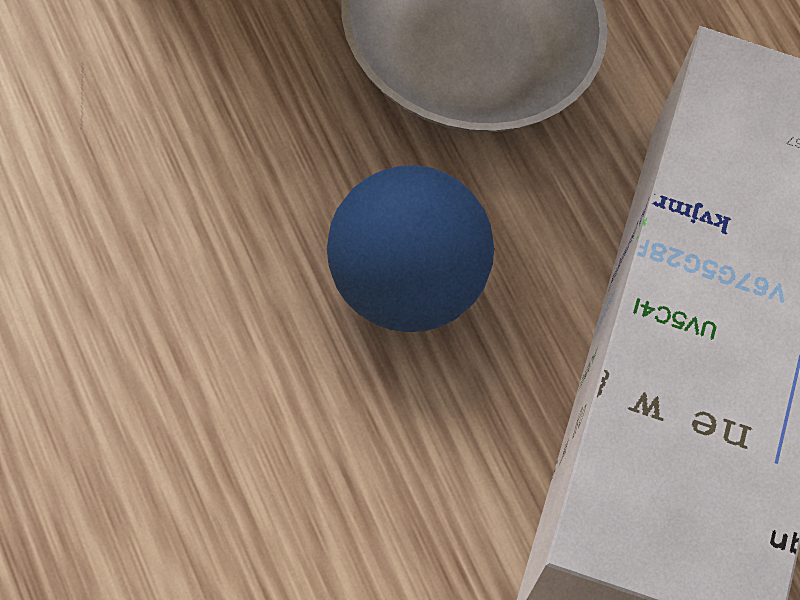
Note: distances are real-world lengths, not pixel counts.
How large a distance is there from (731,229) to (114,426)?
21.4cm

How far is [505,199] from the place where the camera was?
71.6cm

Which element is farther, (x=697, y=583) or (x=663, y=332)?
(x=663, y=332)

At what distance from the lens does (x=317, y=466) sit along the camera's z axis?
0.658 metres

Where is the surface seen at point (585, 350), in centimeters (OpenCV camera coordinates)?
(6.5, 1.8, 69.2)

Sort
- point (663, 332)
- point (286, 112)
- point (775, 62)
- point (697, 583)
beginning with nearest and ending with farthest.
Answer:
point (697, 583), point (663, 332), point (775, 62), point (286, 112)

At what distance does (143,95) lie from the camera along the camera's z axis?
2.353ft

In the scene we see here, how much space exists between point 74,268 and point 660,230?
20.2 centimetres

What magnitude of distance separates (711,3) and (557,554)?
27.9 centimetres

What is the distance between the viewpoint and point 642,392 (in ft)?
2.000

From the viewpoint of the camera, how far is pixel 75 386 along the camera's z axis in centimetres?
66.1

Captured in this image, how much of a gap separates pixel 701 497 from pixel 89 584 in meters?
0.196

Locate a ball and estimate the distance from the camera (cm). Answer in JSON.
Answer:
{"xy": [410, 248], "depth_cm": 64.0}

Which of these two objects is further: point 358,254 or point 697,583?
point 358,254

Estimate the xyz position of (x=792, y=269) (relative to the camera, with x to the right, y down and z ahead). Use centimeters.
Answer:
(12.7, -1.0, 63.7)

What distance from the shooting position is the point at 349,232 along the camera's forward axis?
0.650 metres

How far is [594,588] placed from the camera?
0.584m

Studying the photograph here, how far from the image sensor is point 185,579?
63.4cm
